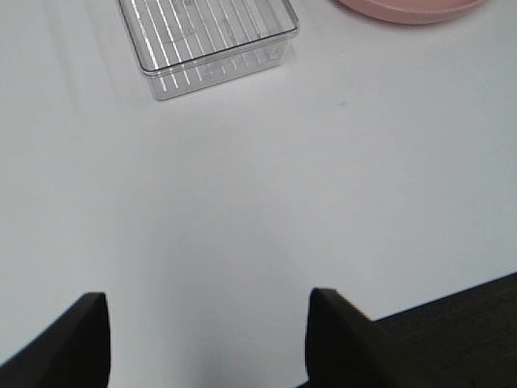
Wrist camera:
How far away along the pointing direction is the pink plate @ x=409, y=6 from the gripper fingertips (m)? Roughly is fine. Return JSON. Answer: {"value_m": 0.37}
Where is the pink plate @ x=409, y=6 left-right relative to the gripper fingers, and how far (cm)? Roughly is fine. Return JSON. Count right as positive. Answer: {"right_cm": 19}
